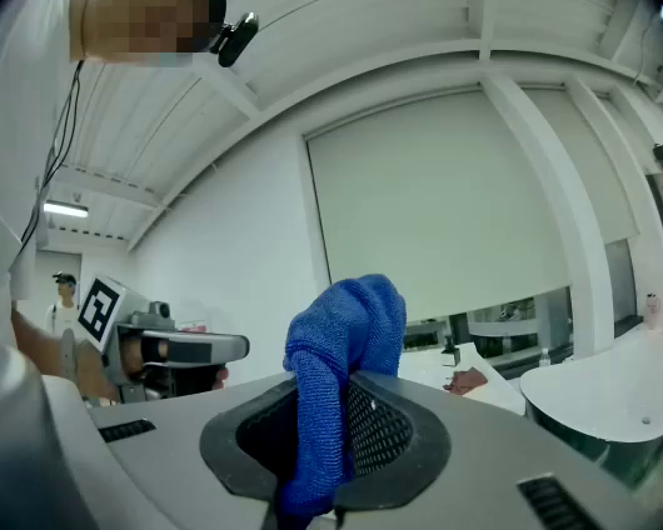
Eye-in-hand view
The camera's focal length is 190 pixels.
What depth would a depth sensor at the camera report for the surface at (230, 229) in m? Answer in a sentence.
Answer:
It's 1.43 metres away.
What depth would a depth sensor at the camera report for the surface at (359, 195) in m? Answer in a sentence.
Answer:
It's 1.23 metres away.
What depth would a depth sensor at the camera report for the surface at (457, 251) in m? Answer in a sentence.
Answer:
It's 0.96 metres away.
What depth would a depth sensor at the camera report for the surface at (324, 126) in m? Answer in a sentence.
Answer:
It's 1.38 metres away.
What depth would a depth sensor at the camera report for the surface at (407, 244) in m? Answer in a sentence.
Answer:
It's 1.08 metres away.
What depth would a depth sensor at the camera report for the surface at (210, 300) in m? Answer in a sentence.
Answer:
It's 1.44 metres away.
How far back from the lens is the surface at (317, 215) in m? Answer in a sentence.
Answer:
That's 1.30 metres.
